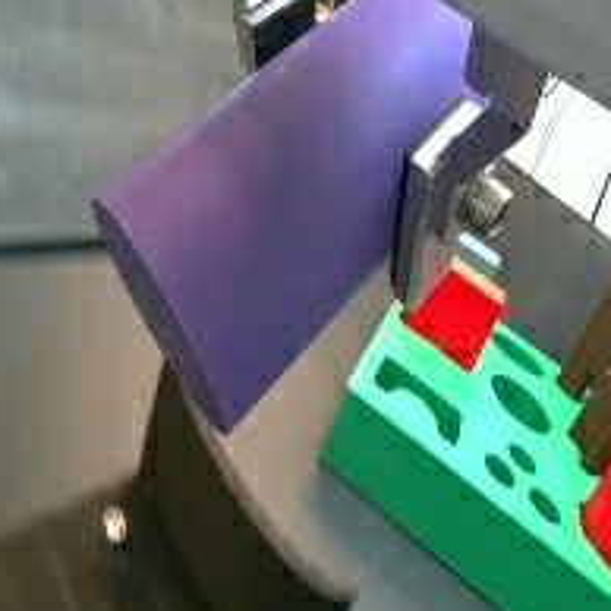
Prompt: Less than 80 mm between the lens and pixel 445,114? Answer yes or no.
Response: no

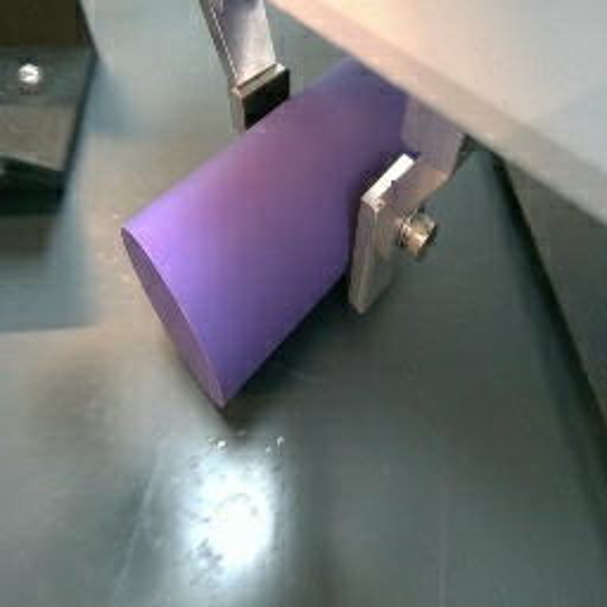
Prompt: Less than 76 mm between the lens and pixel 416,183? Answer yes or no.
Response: no

